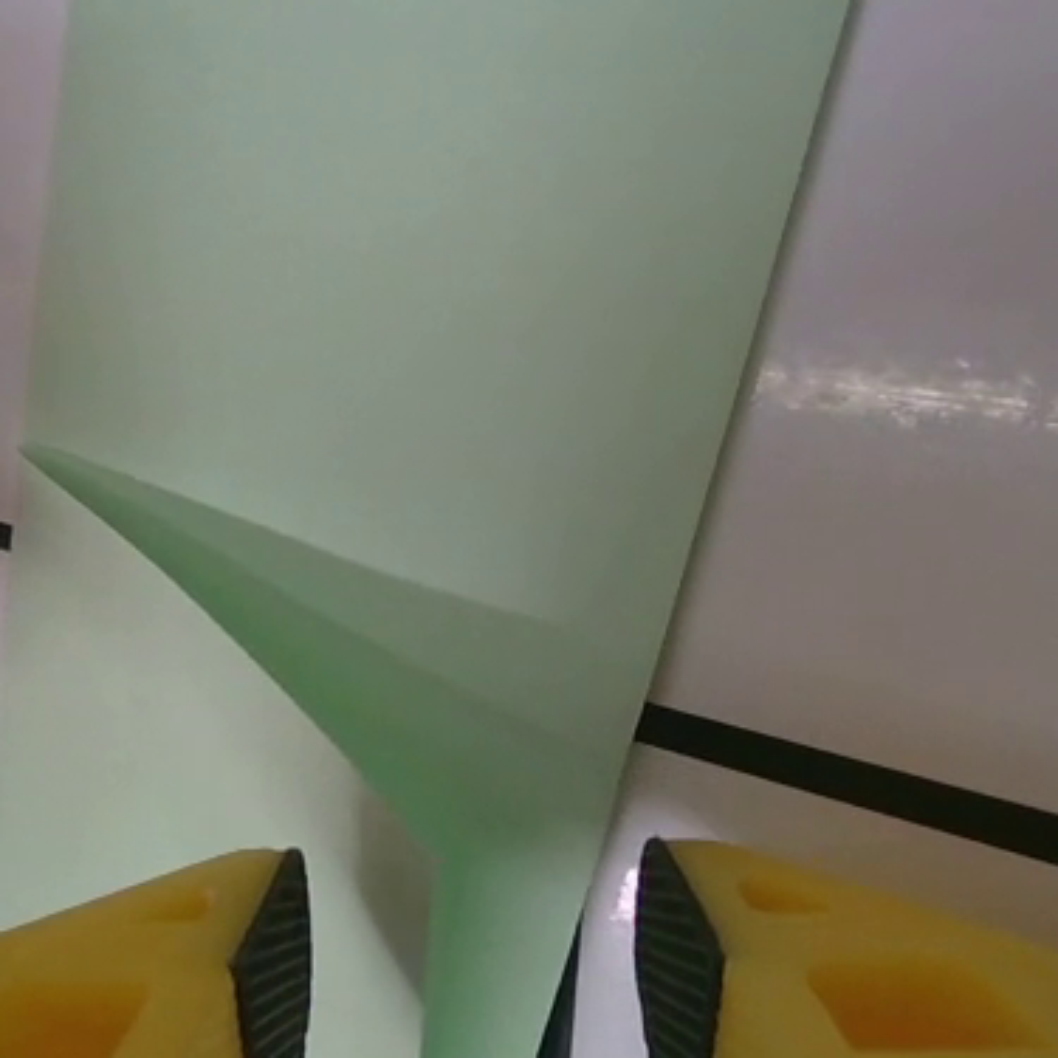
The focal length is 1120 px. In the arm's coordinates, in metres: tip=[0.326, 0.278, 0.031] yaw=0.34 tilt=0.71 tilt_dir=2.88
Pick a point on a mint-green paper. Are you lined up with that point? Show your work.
Mint-green paper: at (441, 86)
Going straight down, the gripper lands at: (583, 831)
Gap right in the image ≈ -0.012 m
Gap up in the image ≈ 0.071 m
Image right, in the arm's axes = (cos(yaw), sin(yaw)) = (cos(0.34), sin(0.34)) = (0.943, 0.333)
Image up, in the arm's axes = (-sin(yaw), cos(yaw)) = (-0.333, 0.943)
Move = gap right × image right + gap up × image up = -0.012 × (0.943, 0.333) + 0.071 × (-0.333, 0.943) = (-0.035, 0.063) m
Goal = tip + move = (0.326, 0.278) + (-0.035, 0.063) = (0.291, 0.341) m
Distance to move = √((-0.035)² + 0.063²) = 0.072 m
Lined up (within 0.02 m)? 0.072 ≥ 0.02, so no
